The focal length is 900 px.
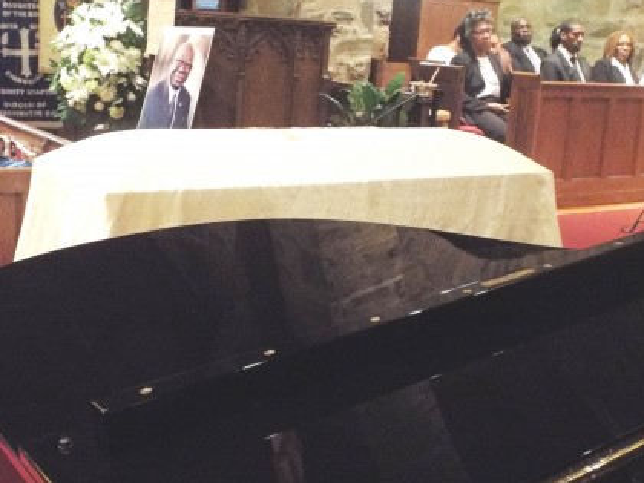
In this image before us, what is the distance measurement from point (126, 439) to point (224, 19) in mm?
4364

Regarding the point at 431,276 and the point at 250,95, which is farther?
the point at 250,95

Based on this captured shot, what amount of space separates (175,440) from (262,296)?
2.42ft

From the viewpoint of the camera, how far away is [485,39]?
6839mm

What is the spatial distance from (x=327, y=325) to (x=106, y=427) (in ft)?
2.28

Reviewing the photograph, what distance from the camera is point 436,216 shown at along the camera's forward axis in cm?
279

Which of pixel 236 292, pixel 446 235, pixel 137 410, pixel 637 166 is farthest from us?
pixel 637 166

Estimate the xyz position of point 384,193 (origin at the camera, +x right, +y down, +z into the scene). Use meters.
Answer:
(0.18, -0.14, 2.68)

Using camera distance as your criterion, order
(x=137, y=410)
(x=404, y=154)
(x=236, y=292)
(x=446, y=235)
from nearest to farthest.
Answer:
1. (x=137, y=410)
2. (x=236, y=292)
3. (x=446, y=235)
4. (x=404, y=154)

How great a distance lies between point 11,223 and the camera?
301 centimetres

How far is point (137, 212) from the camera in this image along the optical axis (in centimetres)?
232

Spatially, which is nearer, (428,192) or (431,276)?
(431,276)

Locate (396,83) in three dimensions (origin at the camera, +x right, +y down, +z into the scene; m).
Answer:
(0.39, -0.83, 4.74)

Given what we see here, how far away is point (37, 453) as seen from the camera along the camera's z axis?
1215 mm

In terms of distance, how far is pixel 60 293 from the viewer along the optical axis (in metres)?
1.85

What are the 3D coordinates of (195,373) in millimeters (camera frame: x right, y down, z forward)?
(-174, 181, 1228)

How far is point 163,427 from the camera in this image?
1206mm

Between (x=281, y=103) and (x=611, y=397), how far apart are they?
4398 millimetres

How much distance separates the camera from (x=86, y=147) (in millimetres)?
2568

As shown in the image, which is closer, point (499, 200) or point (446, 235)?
point (446, 235)

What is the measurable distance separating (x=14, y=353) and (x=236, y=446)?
0.57m

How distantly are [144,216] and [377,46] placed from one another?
5.34 m

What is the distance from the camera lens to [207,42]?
4253 mm
